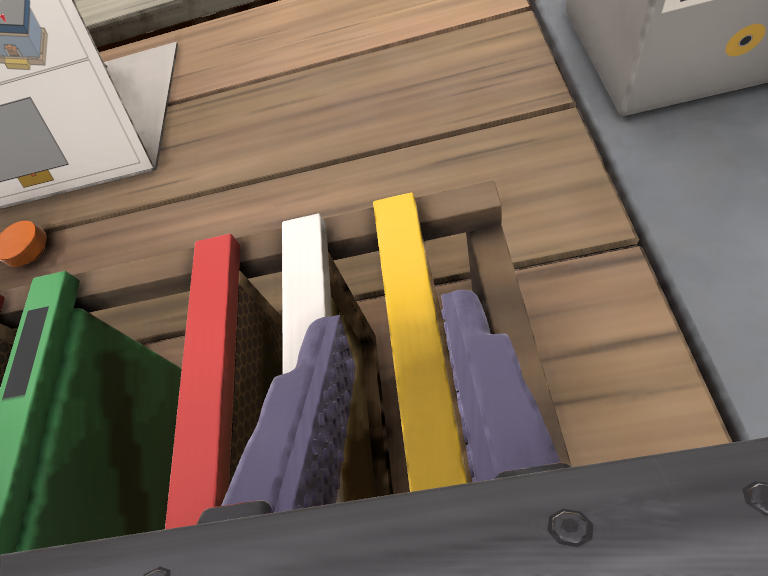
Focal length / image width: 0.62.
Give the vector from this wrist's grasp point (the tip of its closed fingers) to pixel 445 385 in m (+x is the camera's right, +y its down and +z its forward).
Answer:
(0.017, 0.020, 0.014)

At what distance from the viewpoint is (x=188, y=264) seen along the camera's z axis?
9.05 inches

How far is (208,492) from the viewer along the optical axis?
0.544 ft

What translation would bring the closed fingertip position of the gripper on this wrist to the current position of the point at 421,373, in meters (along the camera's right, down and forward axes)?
(0.009, 0.016, 0.018)

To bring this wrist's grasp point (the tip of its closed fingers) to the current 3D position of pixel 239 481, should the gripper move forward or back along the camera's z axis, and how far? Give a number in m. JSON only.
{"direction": "back", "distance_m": 0.061}

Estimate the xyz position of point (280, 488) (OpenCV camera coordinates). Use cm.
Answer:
(-1.9, 3.6, 8.8)

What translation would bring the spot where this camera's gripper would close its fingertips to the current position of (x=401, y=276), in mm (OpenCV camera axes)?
(3, -18, 39)

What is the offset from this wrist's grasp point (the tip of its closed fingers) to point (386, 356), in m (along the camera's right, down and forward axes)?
(-0.002, 0.030, 0.159)

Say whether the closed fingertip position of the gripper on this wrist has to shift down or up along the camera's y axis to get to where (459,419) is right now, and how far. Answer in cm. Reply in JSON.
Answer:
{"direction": "down", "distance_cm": 4.3}

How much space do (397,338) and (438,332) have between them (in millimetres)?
15

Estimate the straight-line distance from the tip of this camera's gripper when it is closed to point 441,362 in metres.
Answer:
0.028

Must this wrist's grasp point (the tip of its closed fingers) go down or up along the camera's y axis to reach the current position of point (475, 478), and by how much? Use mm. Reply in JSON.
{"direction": "down", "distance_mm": 18}

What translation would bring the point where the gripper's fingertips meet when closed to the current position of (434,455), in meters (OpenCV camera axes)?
(0.012, 0.040, 0.004)

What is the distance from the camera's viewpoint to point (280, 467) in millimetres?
92

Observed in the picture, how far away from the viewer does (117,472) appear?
0.234 metres

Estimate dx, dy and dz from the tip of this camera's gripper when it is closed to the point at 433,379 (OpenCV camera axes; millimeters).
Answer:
(13, 18, 16)

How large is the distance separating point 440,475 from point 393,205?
0.110m

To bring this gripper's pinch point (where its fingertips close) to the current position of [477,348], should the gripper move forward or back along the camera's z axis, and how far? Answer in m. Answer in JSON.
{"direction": "back", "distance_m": 0.039}

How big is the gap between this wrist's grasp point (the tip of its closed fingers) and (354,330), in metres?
0.122
